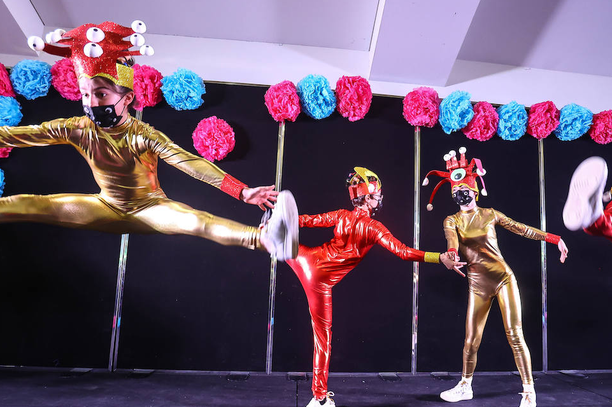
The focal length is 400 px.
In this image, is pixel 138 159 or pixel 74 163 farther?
pixel 74 163

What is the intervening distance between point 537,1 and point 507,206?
2.15 meters

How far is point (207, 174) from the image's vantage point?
7.33 ft

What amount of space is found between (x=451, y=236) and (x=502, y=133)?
1.90m

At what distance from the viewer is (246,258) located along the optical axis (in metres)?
4.20

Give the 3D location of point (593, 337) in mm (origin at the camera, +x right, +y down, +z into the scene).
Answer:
(3281, 1524, 4154)

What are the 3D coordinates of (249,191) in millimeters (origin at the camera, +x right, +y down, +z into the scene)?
(-283, -59, 2154)

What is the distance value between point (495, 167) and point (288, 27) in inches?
109

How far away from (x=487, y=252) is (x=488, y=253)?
1cm

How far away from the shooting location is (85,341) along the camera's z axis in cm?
410

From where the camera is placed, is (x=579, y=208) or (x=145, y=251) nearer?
(x=579, y=208)

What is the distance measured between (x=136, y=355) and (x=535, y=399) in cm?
367

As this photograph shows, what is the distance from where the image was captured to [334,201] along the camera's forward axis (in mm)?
4265

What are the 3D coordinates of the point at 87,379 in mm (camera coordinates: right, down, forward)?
(-1930, 1589, 3702)

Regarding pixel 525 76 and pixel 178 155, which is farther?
pixel 525 76

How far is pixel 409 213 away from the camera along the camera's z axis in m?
4.28

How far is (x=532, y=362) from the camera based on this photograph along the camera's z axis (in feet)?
13.7

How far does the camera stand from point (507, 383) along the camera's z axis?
365 centimetres

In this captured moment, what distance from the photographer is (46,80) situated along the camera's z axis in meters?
4.11

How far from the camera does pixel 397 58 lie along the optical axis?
4.38 m

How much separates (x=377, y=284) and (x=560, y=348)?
2.23 meters
